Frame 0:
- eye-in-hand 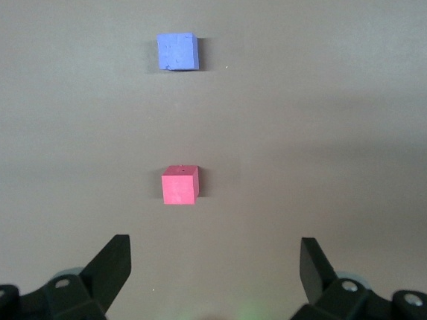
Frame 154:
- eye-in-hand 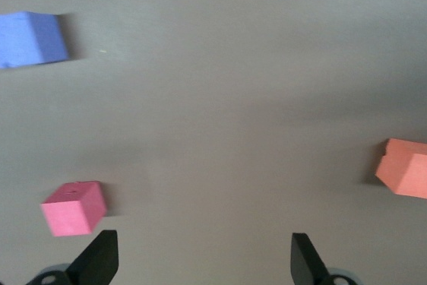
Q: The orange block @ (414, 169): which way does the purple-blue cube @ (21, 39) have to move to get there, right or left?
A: right
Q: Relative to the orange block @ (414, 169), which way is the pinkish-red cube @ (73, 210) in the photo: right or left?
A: left
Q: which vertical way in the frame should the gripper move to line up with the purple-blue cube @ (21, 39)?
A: up
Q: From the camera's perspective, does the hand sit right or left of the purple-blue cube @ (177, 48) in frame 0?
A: right
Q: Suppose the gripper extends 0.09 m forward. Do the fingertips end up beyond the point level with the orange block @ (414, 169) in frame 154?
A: no
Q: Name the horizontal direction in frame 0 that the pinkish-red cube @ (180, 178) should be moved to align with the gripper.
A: right
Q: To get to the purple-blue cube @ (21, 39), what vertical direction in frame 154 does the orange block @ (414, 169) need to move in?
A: up
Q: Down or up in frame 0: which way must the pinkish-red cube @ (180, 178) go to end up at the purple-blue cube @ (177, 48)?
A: up
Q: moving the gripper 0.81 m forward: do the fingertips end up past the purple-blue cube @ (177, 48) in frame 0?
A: yes
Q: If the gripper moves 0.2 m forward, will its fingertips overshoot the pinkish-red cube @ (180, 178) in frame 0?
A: no
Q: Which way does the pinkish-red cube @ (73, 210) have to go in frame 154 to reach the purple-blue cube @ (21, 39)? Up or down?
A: up
